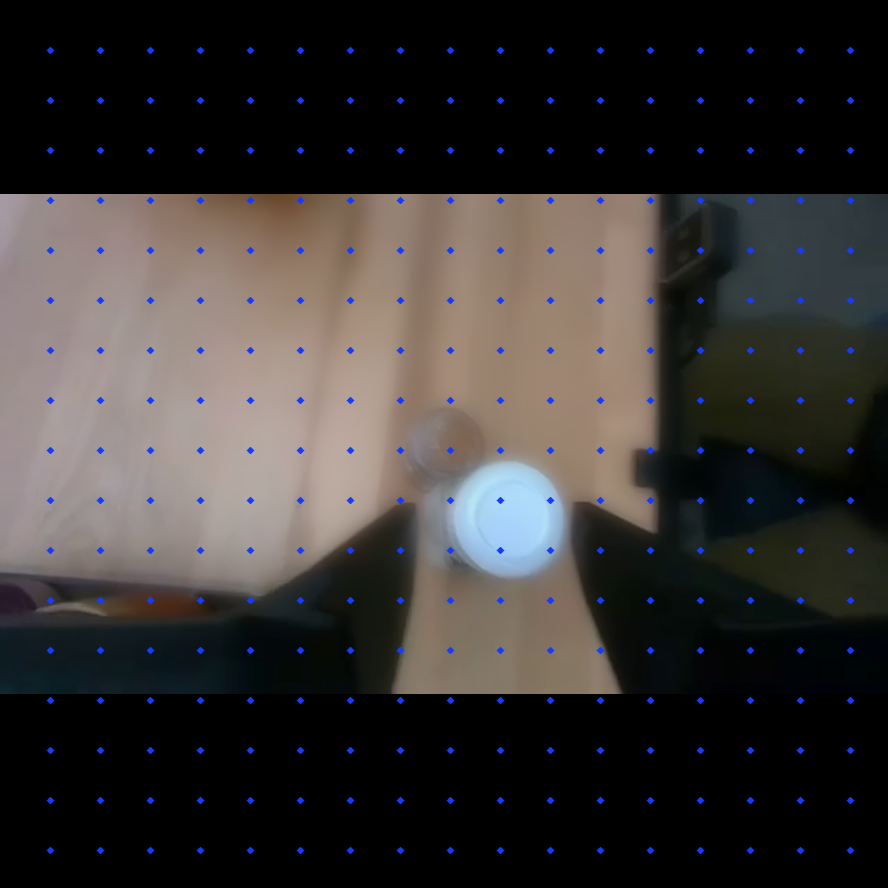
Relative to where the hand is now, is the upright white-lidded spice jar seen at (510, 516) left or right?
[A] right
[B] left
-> [A]
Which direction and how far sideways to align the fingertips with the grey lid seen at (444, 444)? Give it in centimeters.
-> Left 1.2 cm.
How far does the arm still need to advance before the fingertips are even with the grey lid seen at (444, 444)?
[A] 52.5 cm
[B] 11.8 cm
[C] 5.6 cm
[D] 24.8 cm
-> [B]
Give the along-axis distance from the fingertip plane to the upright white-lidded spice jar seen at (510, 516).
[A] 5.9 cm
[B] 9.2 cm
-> [A]
